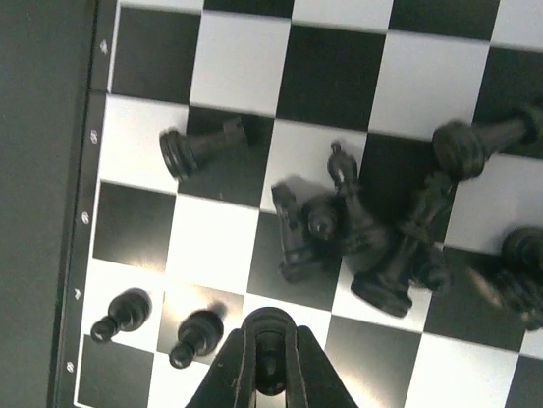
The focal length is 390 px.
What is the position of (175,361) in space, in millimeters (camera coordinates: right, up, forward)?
(-31, -51, 121)

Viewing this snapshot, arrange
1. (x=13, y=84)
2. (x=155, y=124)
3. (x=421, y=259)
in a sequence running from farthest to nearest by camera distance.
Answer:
(x=13, y=84) > (x=155, y=124) > (x=421, y=259)

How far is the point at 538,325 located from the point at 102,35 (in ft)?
0.566

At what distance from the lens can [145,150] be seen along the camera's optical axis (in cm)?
14.1

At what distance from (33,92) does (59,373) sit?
4.72 inches

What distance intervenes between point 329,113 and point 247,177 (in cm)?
3.5

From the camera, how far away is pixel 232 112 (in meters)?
0.135

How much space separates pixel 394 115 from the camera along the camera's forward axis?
0.128 metres

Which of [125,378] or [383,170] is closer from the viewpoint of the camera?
[383,170]

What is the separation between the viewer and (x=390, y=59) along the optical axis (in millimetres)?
126

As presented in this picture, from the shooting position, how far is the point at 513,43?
121 mm

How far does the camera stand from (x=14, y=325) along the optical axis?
0.172 metres

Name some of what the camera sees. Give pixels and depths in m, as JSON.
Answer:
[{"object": "fallen rook", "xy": [198, 146], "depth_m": 0.127}, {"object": "black pawn", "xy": [269, 322], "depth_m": 0.094}]

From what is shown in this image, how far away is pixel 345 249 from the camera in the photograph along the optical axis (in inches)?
4.57

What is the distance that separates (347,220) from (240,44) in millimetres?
70

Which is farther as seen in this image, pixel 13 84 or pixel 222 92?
pixel 13 84

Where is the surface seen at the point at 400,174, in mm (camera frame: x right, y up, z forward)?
(43, 10, 129)

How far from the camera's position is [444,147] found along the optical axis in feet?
0.379
